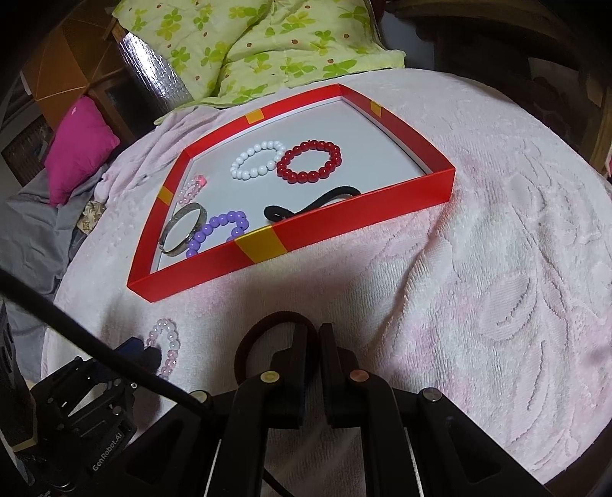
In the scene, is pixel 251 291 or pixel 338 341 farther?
pixel 251 291

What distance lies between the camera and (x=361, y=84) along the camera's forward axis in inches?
14.03

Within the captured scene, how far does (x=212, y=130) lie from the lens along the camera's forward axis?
0.448 metres

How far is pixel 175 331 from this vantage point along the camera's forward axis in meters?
0.154

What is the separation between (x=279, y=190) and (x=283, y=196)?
1.1 cm

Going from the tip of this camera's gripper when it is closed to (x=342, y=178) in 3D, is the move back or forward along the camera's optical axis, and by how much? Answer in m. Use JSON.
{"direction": "forward", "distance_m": 0.052}

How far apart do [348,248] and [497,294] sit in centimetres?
9.9

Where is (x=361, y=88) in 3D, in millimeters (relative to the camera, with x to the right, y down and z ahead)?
(96, -339, 336)

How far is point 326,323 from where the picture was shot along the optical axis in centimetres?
12.3

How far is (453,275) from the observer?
11.7 cm

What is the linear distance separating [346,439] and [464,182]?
0.648 feet

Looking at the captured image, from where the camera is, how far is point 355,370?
0.083 m

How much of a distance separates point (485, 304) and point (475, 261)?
2.8 cm

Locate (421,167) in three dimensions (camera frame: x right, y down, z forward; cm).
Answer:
(9.2, -8.5, 16.6)

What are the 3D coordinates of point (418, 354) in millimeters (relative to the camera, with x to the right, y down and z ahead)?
(54, 42, 103)

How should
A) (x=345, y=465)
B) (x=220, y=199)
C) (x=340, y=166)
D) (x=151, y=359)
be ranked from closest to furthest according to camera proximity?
(x=345, y=465) → (x=151, y=359) → (x=340, y=166) → (x=220, y=199)

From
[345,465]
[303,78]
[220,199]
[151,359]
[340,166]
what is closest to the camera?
[345,465]

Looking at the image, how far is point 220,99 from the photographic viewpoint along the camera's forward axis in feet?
1.747

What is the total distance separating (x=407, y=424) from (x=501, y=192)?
184 mm

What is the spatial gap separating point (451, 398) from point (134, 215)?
0.462m

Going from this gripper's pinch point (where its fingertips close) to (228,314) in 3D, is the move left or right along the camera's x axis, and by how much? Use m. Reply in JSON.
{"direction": "left", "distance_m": 0.055}

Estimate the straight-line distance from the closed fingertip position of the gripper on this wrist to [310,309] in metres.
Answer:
0.014

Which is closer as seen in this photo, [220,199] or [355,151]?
[355,151]

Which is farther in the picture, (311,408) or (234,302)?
(234,302)

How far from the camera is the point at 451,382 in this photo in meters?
0.089

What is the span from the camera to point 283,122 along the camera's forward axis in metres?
0.283

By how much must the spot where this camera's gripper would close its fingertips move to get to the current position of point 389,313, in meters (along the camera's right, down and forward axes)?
(0.041, -0.013, -0.010)
